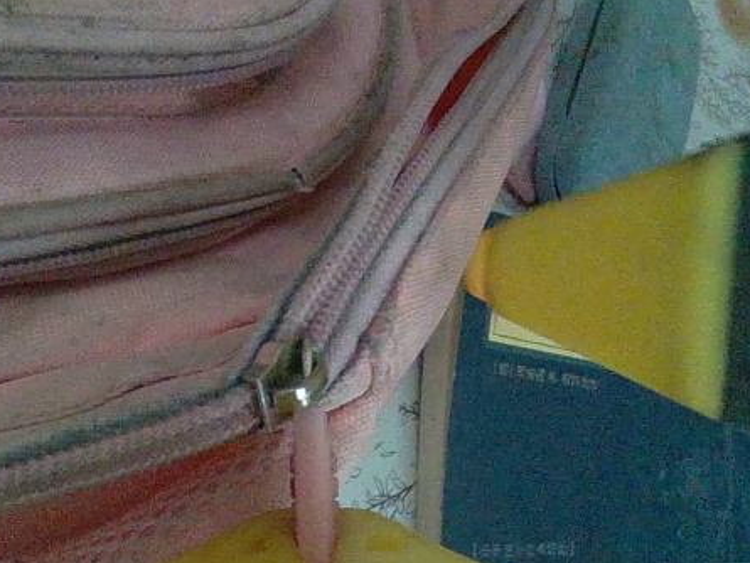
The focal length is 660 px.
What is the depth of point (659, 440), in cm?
26.4
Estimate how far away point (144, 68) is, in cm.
16.0
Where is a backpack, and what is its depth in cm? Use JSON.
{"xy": [133, 181], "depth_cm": 15.9}
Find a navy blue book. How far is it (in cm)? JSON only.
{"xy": [587, 486], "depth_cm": 24.1}
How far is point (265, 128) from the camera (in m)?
0.181
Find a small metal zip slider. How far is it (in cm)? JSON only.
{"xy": [289, 375], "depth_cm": 10.0}
